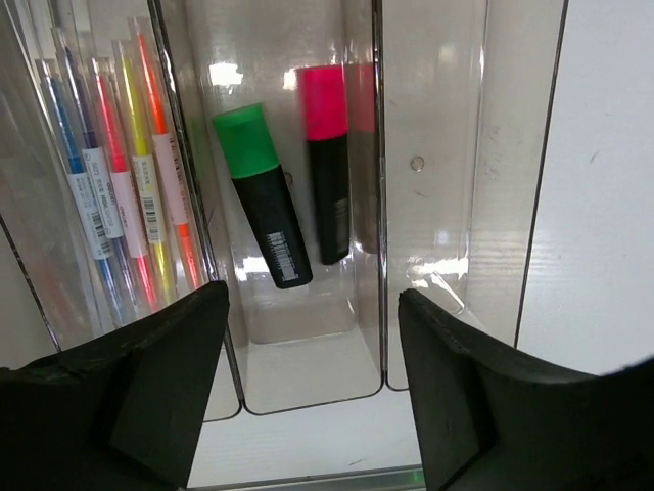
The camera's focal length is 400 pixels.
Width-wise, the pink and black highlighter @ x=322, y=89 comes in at 2cm.
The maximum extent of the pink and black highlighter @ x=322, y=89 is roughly 10cm.
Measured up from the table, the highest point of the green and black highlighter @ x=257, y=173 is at 2cm.
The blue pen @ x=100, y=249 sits 22cm from the camera.
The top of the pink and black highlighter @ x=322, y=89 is 2cm above the table.
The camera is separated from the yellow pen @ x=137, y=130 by 20cm.
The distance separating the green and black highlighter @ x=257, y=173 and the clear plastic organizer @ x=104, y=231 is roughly 9cm.
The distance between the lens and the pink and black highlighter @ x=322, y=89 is 20cm.
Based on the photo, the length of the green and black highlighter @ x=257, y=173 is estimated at 10cm.
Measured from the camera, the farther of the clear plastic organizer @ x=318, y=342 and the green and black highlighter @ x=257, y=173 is the clear plastic organizer.
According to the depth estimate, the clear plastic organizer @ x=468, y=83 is 22cm from the camera.
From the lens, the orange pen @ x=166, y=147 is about 21cm away.
